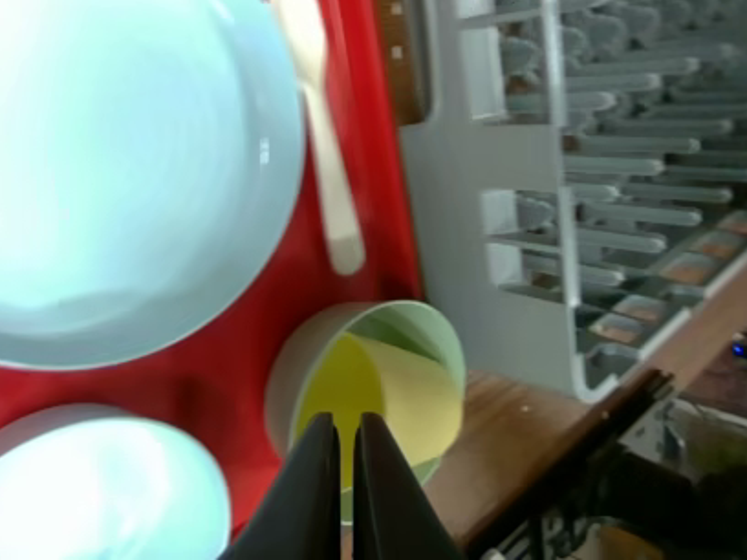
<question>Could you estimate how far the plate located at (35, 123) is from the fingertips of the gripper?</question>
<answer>20 centimeters</answer>
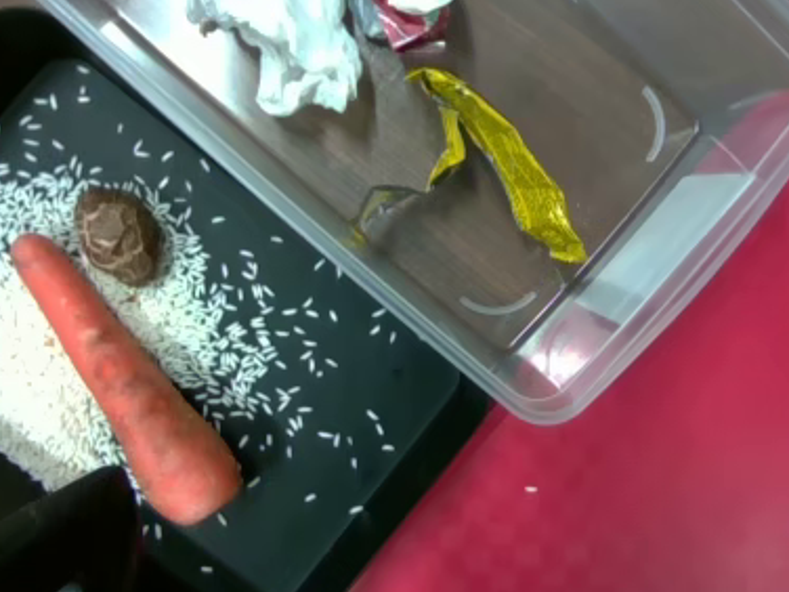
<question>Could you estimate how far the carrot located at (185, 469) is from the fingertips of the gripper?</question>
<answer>24 centimeters</answer>
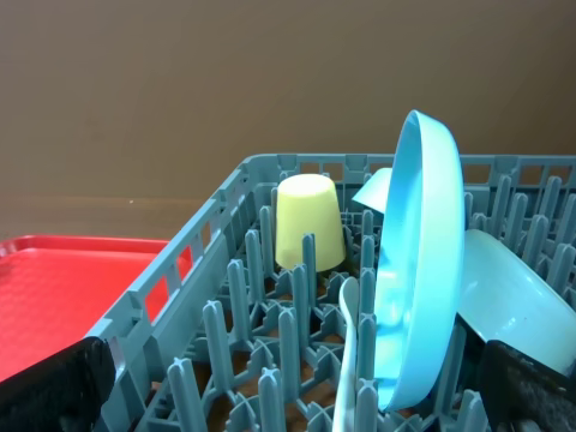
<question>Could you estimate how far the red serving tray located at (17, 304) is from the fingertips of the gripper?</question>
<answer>45 centimeters</answer>
